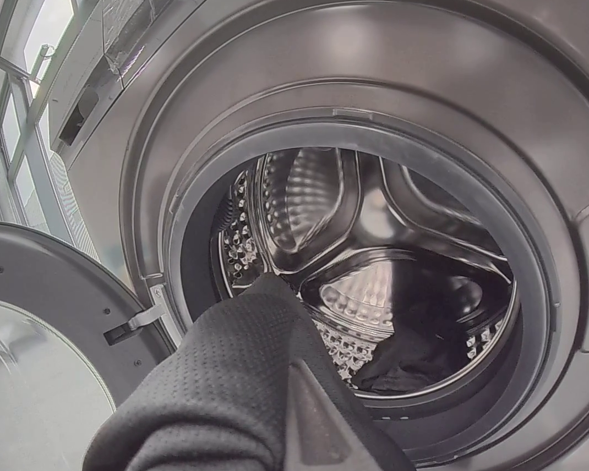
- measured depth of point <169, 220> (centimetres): 24.5
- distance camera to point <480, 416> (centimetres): 18.1
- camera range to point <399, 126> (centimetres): 13.9
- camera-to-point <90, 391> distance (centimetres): 24.6
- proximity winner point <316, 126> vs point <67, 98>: point <316, 126>
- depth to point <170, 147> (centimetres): 21.9
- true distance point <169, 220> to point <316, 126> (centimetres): 16.3
